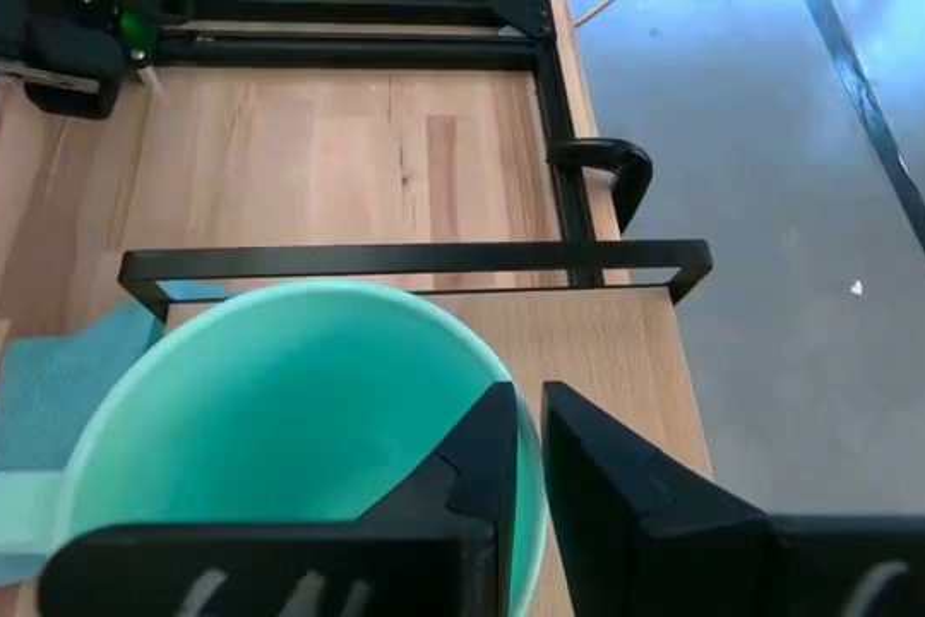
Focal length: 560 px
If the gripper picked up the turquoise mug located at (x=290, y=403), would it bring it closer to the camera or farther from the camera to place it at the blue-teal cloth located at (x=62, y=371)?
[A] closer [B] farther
[B]

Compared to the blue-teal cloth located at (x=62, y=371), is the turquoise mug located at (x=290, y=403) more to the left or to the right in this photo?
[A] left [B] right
[B]

